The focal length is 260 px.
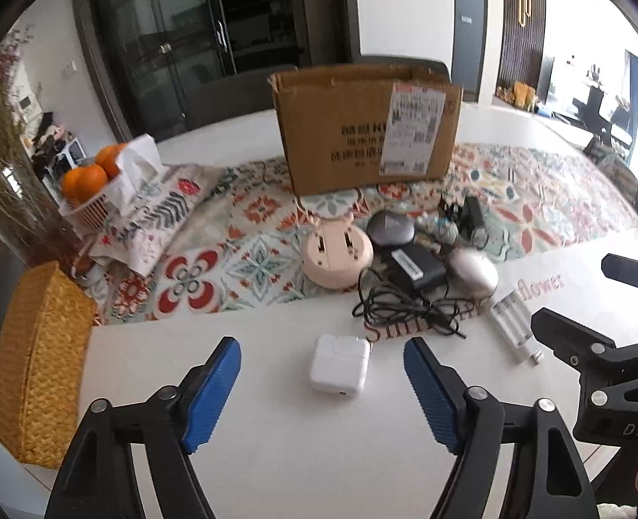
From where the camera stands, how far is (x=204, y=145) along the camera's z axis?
54.3cm

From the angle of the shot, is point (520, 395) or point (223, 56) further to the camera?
point (223, 56)

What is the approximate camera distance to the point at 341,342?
198 millimetres

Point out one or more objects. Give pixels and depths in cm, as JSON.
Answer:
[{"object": "white square charger", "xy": [340, 371], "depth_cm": 18.4}]

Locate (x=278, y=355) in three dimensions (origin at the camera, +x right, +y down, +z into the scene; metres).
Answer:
(-0.037, 0.087, 0.225)

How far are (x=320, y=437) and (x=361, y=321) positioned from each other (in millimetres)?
112

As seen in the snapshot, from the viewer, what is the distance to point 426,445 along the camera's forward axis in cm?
16.0

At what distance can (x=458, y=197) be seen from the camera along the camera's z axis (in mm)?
339

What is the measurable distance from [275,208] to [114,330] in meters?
0.274

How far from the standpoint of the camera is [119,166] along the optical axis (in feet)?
0.822

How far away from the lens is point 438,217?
315 millimetres

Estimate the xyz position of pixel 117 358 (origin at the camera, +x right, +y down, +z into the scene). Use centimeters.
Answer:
(-24.2, 11.3, 22.9)

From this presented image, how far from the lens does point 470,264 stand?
0.232 metres

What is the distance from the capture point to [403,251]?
248 mm

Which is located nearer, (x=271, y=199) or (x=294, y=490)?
(x=294, y=490)

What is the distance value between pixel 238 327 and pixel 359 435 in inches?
5.98

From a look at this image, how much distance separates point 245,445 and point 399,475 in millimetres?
130

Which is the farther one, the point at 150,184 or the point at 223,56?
the point at 223,56
